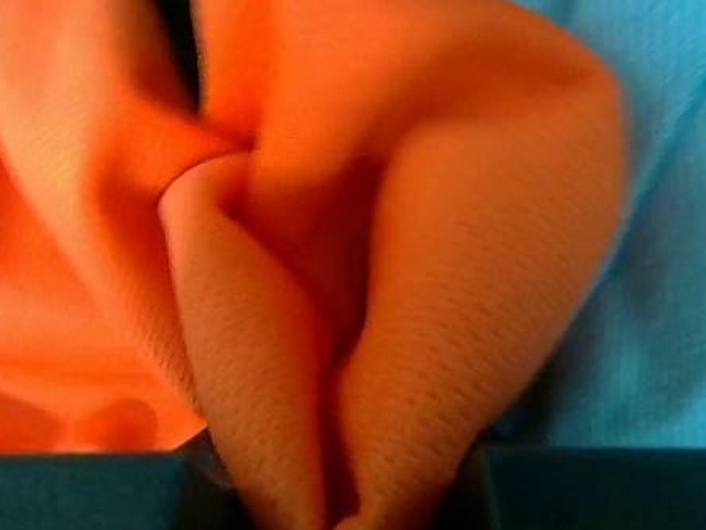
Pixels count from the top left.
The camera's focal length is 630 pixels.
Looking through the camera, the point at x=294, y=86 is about 3.7 inches away.
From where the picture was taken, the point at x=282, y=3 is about 3.7 inches away.
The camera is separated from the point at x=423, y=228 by 3.2 inches.
